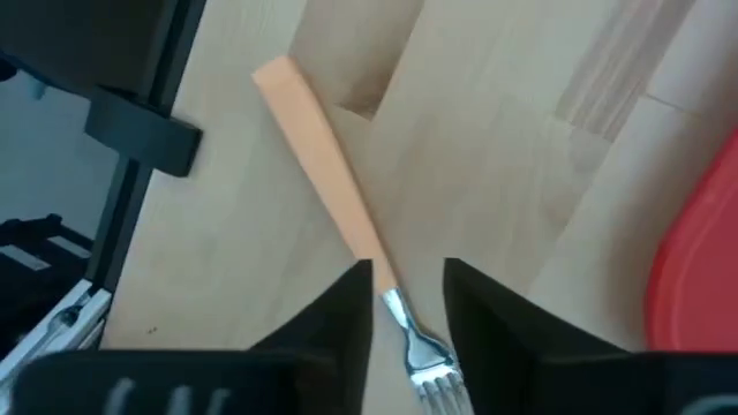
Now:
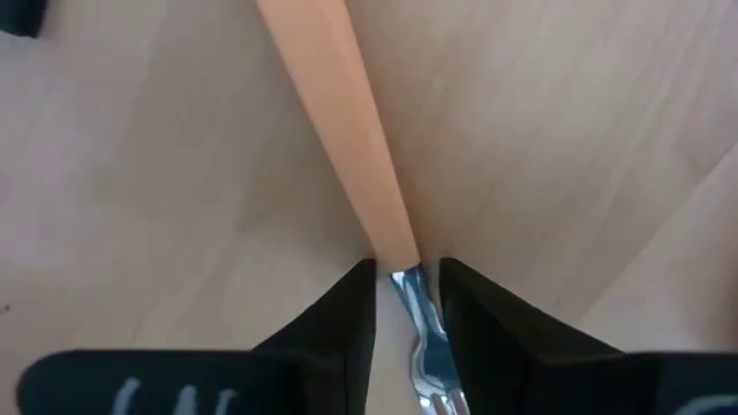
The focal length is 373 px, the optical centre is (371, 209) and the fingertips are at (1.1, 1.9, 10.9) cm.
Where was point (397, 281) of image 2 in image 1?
[383, 298]
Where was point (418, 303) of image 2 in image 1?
[404, 314]
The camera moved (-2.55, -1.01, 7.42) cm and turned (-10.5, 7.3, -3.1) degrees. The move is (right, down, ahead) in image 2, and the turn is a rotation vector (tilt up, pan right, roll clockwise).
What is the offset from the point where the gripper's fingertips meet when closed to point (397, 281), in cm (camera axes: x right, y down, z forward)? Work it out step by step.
In image 1: (383, 298)
Lens distortion: small
Without the rotation = (383, 298) rotated by (10.5, -7.3, 3.1) degrees = (333, 227)
Shift in x = 333 - 397 = -64 px
Pixels from centre = 333 - 371 = -38 px
Depth = (focal length * move right - pixels from centre * move ahead) / shift = (373 * (-2.55) - (-38) * 7.42) / (-64) = (-951.15 - (-281.96)) / (-64) = -669.19 / (-64) = 10.5 cm
Right of the camera = (x - centre x) * depth / focal length = (397 - 371) * 10.5 / 373 = 0.7 cm
Down from the camera = (y - centre y) * depth / focal length = (281 - 209) * 10.5 / 373 = 2.0 cm
From the fingertips = (right, down, depth) - fingertips = (0.7, 2.0, 10.5) - (1.1, 1.9, 10.9) = (-0.4, 0.1, -0.4) cm
Between the fingers? yes
